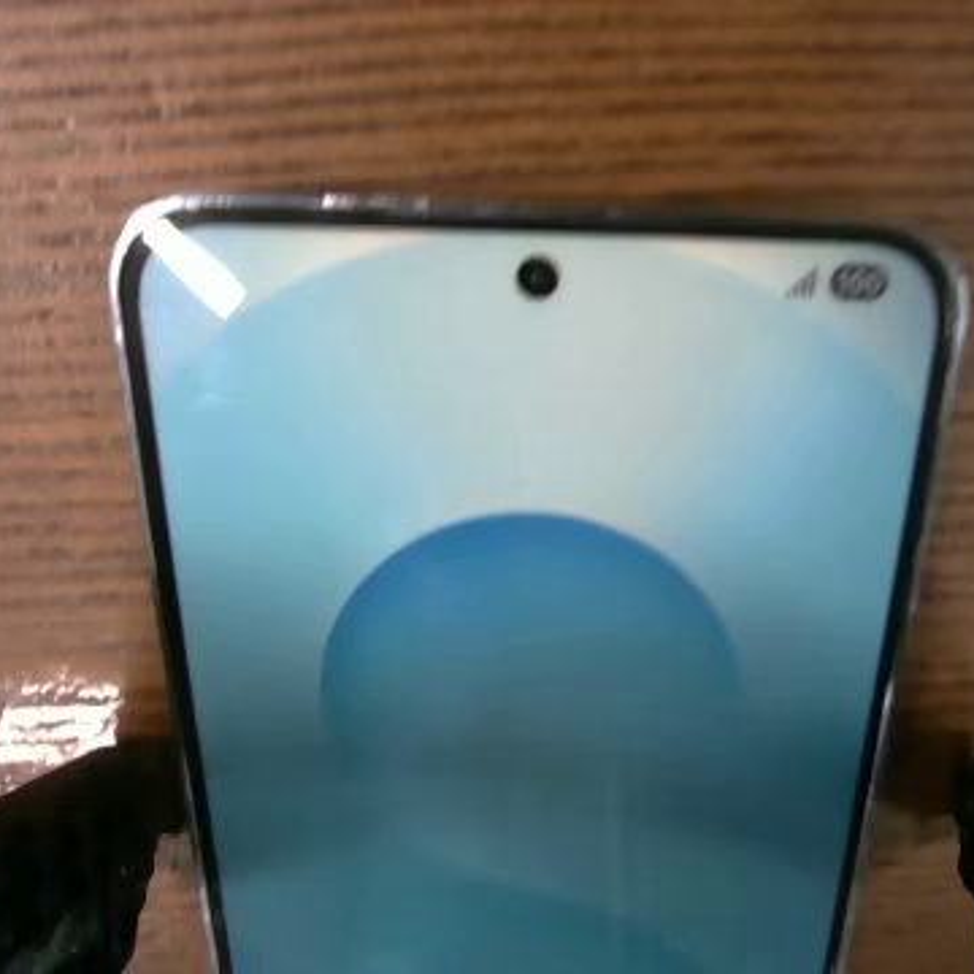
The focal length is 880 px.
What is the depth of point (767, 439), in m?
0.078
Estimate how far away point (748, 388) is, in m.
0.076
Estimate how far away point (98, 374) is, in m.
0.082
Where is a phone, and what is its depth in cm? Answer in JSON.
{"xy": [534, 434], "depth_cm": 7.7}
